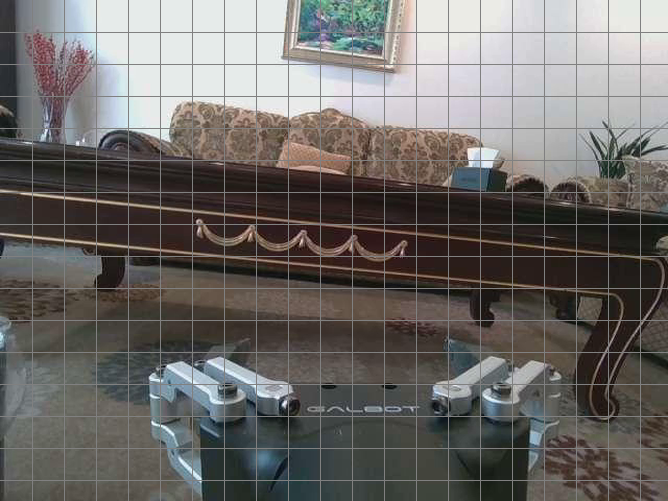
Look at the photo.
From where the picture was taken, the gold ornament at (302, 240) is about 2.9 ft away.
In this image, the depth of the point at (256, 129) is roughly 8.6 ft.
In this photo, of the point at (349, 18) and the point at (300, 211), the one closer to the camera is the point at (300, 211).
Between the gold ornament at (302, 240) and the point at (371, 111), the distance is 7.6 ft.
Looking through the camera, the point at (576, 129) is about 9.8 ft away.
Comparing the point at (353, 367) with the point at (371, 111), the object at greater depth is the point at (371, 111).
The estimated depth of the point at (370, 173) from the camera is 8.7 ft.
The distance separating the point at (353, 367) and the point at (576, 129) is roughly 9.3 ft.
